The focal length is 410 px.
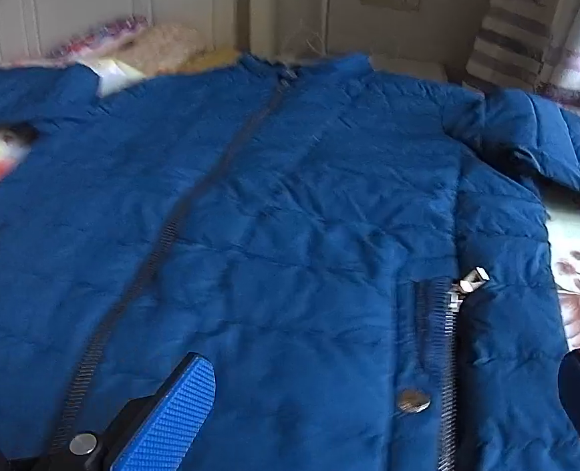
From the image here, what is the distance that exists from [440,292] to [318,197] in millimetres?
118

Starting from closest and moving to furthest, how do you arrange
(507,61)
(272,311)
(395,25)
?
(272,311)
(507,61)
(395,25)

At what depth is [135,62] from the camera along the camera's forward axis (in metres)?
0.987

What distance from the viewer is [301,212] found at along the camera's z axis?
0.291 metres

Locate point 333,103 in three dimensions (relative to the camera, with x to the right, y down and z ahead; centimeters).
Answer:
(4.6, -15.2, 45.5)

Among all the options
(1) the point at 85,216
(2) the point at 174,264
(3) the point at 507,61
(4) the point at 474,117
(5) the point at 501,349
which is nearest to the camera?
(5) the point at 501,349

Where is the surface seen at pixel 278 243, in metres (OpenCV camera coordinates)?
(-0.008, 0.005, 0.264)

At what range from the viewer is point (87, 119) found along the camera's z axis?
45.7cm

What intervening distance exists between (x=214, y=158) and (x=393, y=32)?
0.976m

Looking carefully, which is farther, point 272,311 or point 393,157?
point 393,157

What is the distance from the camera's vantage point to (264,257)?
0.838 feet

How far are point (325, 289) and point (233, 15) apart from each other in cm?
118.9

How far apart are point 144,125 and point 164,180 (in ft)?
0.486

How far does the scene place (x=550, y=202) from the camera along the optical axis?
1.020 feet

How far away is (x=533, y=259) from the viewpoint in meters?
0.230

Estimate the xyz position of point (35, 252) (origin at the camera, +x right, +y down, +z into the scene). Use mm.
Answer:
(-200, 12, 275)

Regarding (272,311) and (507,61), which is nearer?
(272,311)

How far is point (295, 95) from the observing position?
47.7 cm

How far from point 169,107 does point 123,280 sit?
0.301 m

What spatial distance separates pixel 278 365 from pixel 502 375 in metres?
0.111

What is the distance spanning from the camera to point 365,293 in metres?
0.229

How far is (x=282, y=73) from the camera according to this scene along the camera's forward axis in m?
0.532

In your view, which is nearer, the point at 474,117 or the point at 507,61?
the point at 474,117
